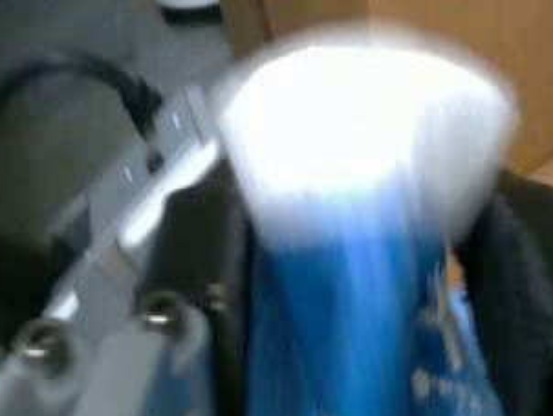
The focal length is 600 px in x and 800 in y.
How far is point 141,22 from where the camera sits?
59.79 inches

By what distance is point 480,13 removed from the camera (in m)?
0.683

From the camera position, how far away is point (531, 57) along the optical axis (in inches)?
29.47

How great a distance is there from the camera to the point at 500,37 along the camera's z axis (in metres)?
0.713

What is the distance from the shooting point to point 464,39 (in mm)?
686

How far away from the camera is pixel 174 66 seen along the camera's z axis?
4.261 feet

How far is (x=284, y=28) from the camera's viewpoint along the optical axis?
81.1 centimetres

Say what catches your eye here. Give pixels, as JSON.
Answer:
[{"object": "blue-white wrapper", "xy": [357, 266]}]

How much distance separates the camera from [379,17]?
625 millimetres
